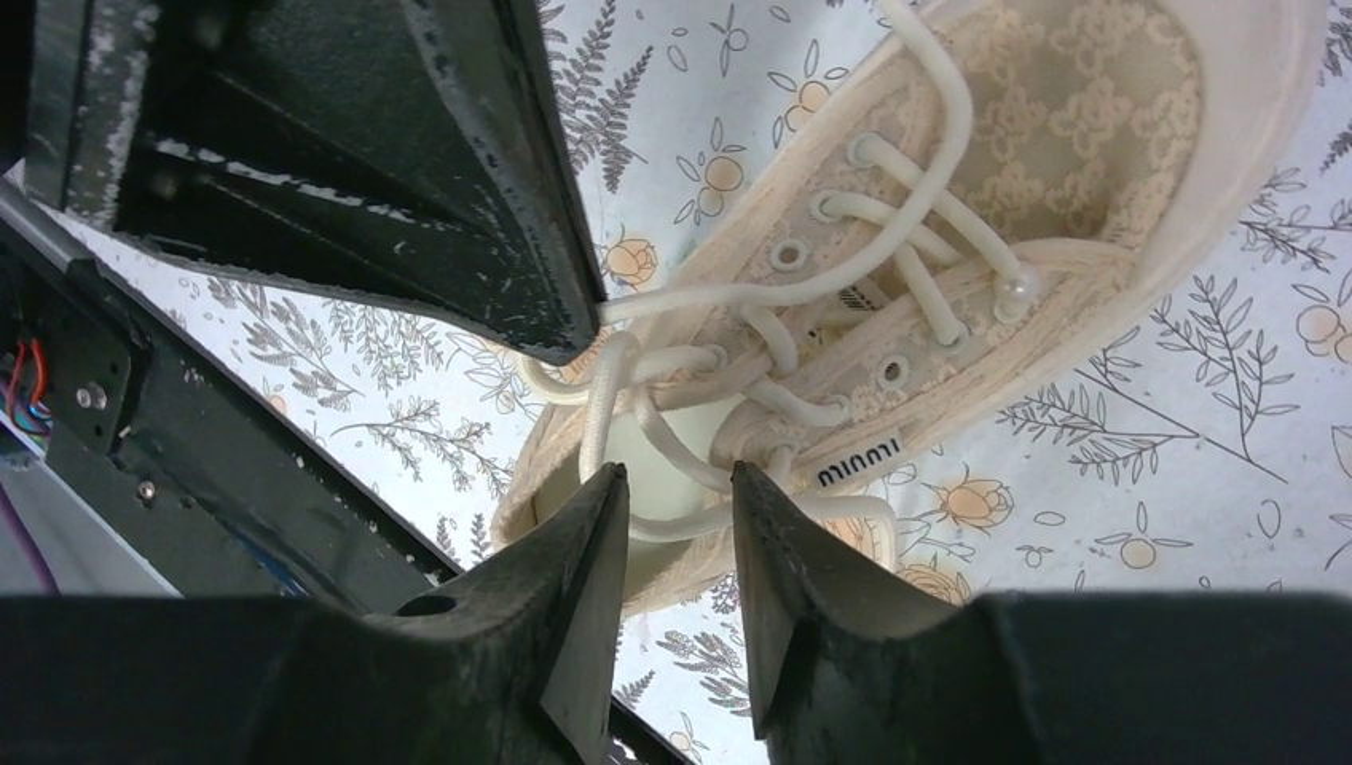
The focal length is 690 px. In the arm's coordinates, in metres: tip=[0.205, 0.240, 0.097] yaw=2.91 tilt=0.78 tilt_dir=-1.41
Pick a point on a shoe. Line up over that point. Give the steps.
Shoe: pixel (1021, 174)
Spot straight below the gripper: (695, 462)
Offset right in the image ≈ 0.068 m
Offset up in the image ≈ 0.066 m
Image right, in the arm's axes = (cos(yaw), sin(yaw)) = (cos(2.91), sin(2.91)) = (-0.973, 0.230)
Image up, in the arm's axes = (-sin(yaw), cos(yaw)) = (-0.230, -0.973)
Move = offset right * image right + offset up * image up = 0.068 * (-0.973, 0.230) + 0.066 * (-0.230, -0.973) = (-0.081, -0.049) m
Target = tip + move = (0.205, 0.240) + (-0.081, -0.049) = (0.124, 0.191) m
Distance to move = sqrt((-0.081)^2 + (-0.049)^2) = 0.095 m
Lined up to begin with (within 0.02 m)? 0.095 >= 0.02, so no
